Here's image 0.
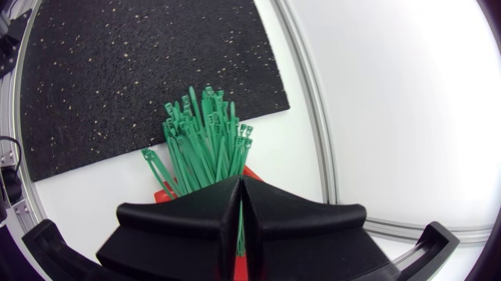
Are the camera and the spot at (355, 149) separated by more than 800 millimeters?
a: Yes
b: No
b
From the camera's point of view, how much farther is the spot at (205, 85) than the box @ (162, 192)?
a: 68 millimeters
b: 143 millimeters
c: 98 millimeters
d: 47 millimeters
c
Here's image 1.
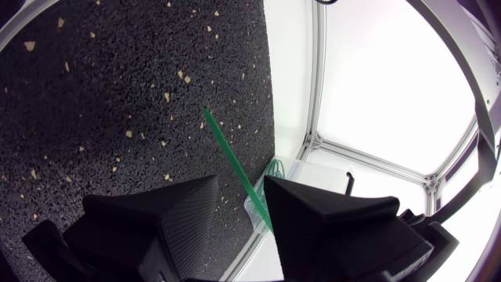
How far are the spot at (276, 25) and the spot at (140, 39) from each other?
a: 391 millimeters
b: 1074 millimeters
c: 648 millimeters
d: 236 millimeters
d
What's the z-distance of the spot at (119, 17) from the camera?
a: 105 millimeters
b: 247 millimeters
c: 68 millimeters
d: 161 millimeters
c
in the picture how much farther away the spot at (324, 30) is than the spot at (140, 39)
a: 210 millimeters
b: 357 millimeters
b
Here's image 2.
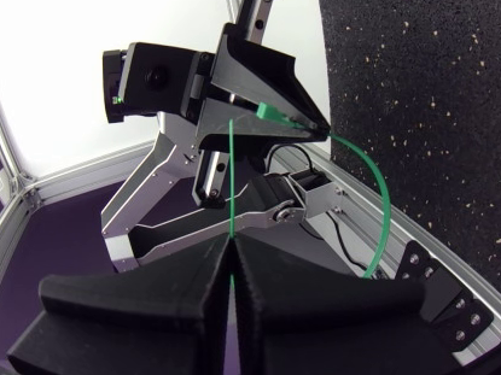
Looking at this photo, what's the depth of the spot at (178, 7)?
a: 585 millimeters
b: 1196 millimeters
a
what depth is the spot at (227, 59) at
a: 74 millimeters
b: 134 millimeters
b
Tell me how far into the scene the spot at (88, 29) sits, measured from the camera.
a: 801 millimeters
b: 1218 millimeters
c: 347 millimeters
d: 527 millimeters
d
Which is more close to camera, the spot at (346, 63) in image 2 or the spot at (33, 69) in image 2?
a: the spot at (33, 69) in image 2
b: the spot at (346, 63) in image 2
b
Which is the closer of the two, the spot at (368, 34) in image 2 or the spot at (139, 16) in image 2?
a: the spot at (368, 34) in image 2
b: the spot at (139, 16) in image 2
a
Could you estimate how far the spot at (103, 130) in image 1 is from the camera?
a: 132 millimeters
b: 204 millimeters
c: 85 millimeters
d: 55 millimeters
c
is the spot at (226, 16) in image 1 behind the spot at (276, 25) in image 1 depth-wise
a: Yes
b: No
b
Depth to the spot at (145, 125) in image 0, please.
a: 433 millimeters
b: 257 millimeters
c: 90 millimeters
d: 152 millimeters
b
